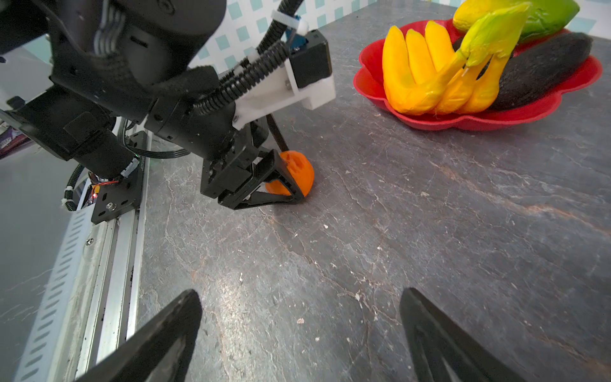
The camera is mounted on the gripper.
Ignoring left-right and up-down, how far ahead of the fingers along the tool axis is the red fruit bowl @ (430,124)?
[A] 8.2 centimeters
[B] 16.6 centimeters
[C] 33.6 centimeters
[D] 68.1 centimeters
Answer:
B
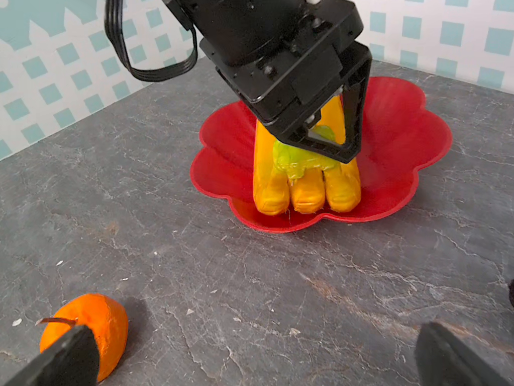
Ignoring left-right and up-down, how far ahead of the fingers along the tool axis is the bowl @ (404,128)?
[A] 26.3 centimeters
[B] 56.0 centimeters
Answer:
A
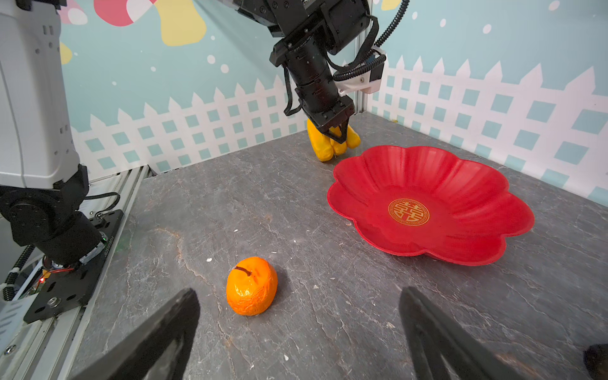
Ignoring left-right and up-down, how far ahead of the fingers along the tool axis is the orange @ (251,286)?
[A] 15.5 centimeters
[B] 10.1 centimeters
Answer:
B
